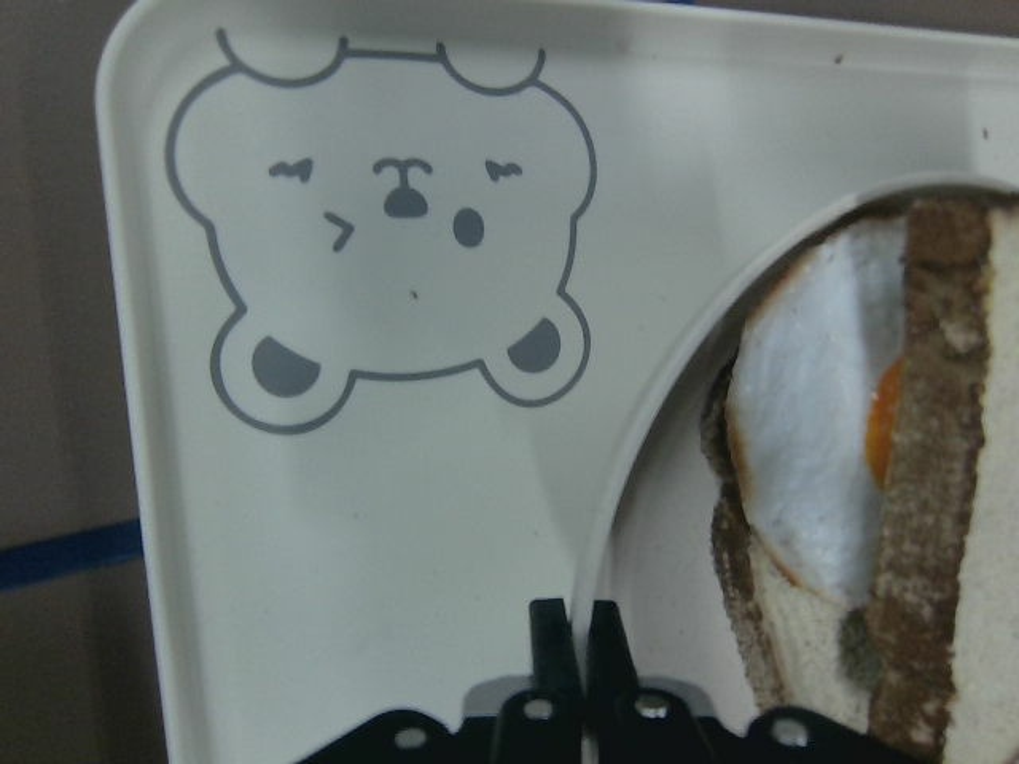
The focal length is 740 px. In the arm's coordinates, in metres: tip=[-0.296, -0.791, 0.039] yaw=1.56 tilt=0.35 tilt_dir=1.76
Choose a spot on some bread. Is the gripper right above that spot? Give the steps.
Bread: pixel (940, 478)
Where the gripper would land: (503, 587)
Offset right in the image ≈ 0.072 m
Offset up in the image ≈ 0.038 m
Image right, in the arm's axes = (cos(yaw), sin(yaw)) = (cos(1.56), sin(1.56)) = (0.011, 1.000)
Image up, in the arm's axes = (-sin(yaw), cos(yaw)) = (-1.000, 0.011)
Move = offset right * image right + offset up * image up = 0.072 * (0.011, 1.000) + 0.038 * (-1.000, 0.011) = (-0.037, 0.072) m
Target = tip + move = (-0.296, -0.791) + (-0.037, 0.072) = (-0.333, -0.719) m
Distance to move = sqrt((-0.037)^2 + 0.072^2) = 0.081 m
Lined up (within 0.02 m)? 0.081 >= 0.02, so no
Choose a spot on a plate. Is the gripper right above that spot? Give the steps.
Plate: pixel (661, 428)
Where the gripper would land: (503, 587)
Offset right in the image ≈ 0.031 m
Offset up in the image ≈ 0.045 m
Image right, in the arm's axes = (cos(yaw), sin(yaw)) = (cos(1.56), sin(1.56)) = (0.011, 1.000)
Image up, in the arm's axes = (-sin(yaw), cos(yaw)) = (-1.000, 0.011)
Move = offset right * image right + offset up * image up = 0.031 * (0.011, 1.000) + 0.045 * (-1.000, 0.011) = (-0.045, 0.031) m
Target = tip + move = (-0.296, -0.791) + (-0.045, 0.031) = (-0.341, -0.760) m
Distance to move = sqrt((-0.045)^2 + 0.031^2) = 0.055 m
Lined up (within 0.02 m)? 0.055 >= 0.02, so no
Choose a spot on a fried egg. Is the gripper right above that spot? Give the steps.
Fried egg: pixel (803, 428)
Where the gripper would land: (503, 587)
Offset right in the image ≈ 0.055 m
Offset up in the image ≈ 0.047 m
Image right, in the arm's axes = (cos(yaw), sin(yaw)) = (cos(1.56), sin(1.56)) = (0.011, 1.000)
Image up, in the arm's axes = (-sin(yaw), cos(yaw)) = (-1.000, 0.011)
Move = offset right * image right + offset up * image up = 0.055 * (0.011, 1.000) + 0.047 * (-1.000, 0.011) = (-0.046, 0.056) m
Target = tip + move = (-0.296, -0.791) + (-0.046, 0.056) = (-0.342, -0.735) m
Distance to move = sqrt((-0.046)^2 + 0.056^2) = 0.072 m
Lined up (within 0.02 m)? 0.072 >= 0.02, so no
